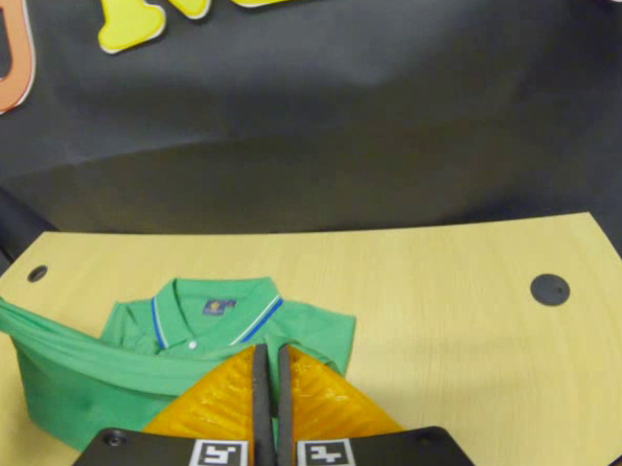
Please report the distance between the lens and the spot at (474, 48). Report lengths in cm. About 28.0cm
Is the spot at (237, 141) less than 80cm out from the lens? Yes
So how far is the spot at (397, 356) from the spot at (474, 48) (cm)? About 38.0cm
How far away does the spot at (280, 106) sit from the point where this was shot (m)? About 0.363m
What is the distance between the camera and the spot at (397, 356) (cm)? About 31.9cm
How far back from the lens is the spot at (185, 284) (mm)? About 440mm
